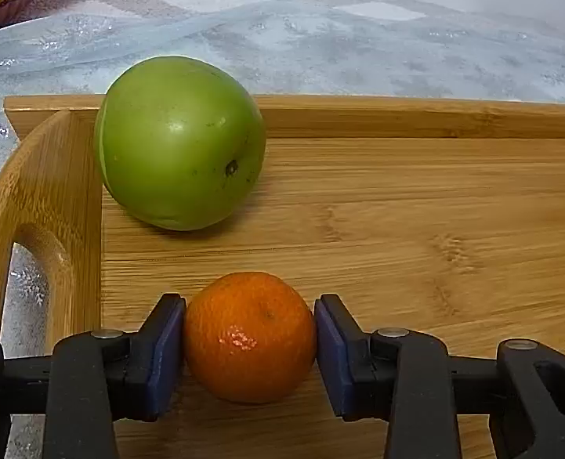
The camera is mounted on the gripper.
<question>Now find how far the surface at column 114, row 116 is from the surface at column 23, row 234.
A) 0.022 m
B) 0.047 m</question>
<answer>B</answer>
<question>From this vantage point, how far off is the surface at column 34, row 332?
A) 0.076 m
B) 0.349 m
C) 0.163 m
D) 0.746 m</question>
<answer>C</answer>
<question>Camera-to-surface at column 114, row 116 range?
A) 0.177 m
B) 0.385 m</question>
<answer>A</answer>
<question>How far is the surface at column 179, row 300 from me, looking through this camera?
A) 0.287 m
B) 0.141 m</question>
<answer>B</answer>
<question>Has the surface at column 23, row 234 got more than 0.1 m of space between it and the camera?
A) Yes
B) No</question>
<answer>A</answer>
